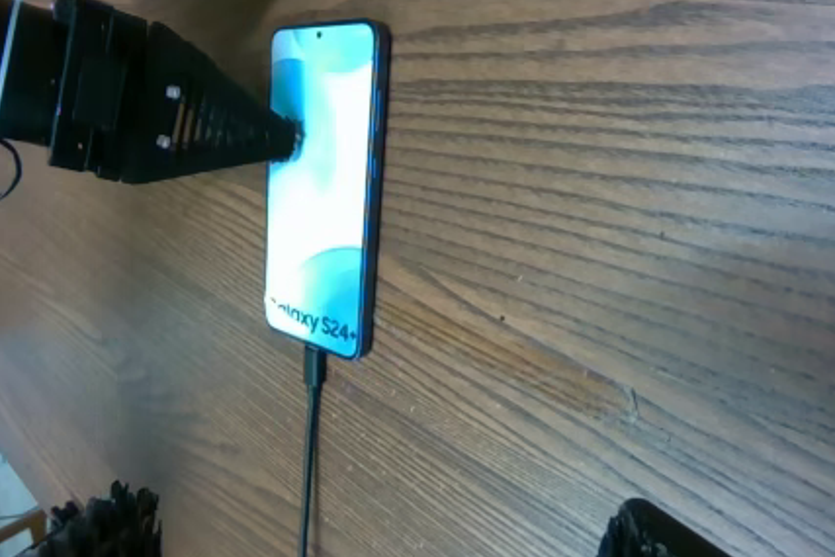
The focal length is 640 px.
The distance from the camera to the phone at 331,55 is 12 in.
